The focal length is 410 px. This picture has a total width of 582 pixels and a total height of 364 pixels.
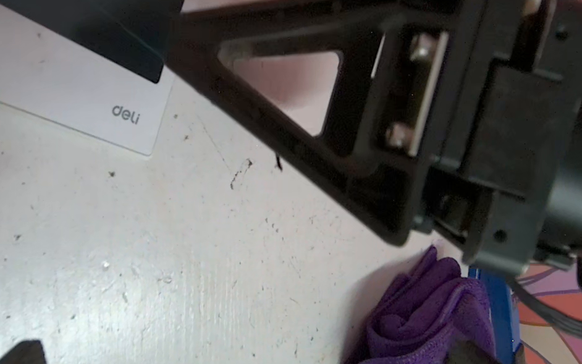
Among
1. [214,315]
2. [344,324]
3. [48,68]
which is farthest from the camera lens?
[344,324]

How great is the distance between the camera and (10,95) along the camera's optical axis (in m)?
0.118

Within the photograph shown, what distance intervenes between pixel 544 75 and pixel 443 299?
27.7 centimetres

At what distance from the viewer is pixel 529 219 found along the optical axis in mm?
107

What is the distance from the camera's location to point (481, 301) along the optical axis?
1.275 feet

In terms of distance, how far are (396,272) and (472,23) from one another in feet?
0.913

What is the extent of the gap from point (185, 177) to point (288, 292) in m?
0.103

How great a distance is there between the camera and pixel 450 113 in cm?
10.1

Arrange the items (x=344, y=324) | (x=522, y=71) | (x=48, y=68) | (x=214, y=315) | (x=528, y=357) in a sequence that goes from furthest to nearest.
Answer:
(x=528, y=357) > (x=344, y=324) > (x=214, y=315) > (x=48, y=68) > (x=522, y=71)

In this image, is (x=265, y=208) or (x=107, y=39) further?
(x=265, y=208)

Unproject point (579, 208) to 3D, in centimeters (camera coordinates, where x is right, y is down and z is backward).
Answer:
(8.5, 0.6, -13.9)

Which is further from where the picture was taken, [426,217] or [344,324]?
[344,324]

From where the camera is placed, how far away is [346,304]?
0.997ft

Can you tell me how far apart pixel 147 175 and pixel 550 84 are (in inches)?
5.23

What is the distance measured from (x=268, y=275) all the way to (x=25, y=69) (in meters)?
0.155

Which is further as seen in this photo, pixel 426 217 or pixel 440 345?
pixel 440 345

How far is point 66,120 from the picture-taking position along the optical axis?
13.3 centimetres

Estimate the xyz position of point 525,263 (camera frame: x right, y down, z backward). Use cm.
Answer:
(5.5, 1.7, -11.0)

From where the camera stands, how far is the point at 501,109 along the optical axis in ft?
0.333

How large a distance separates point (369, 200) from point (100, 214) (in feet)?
0.325

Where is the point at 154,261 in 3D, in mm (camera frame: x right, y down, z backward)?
(-58, 31, -173)

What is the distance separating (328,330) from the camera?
0.291 meters

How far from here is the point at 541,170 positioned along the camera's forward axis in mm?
104
